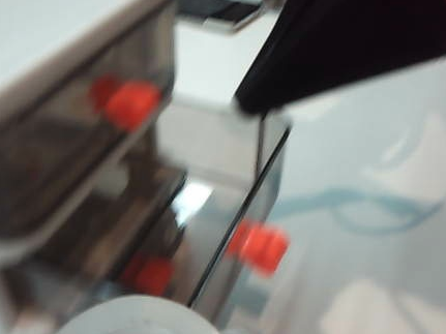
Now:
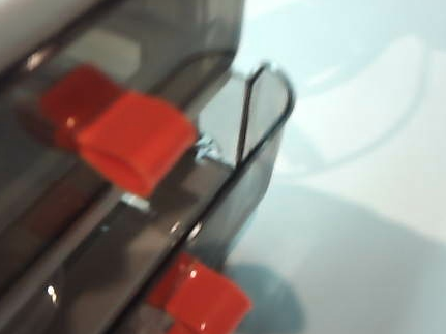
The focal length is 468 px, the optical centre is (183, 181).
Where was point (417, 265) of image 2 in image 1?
[311, 228]
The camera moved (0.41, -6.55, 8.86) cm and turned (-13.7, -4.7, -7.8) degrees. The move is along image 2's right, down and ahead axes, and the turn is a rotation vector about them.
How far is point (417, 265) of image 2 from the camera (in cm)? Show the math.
Same point in image 1: (311, 228)
Lens distortion: small
Corrected for the turn = (311, 228) rotated by (13.7, 4.7, 7.8) degrees = (353, 136)
Parallax in y = 136 - 265 = -129 px
Pixels from centre = 136 - 181 = -45 px
Depth = (focal length * move down - pixels from centre * move ahead) / parallax = (468 * (-6.55) - (-45) * 8.86) / (-129) = (-3065.4 - (-398.7)) / (-129) = -2666.7 / (-129) = 20.7 cm
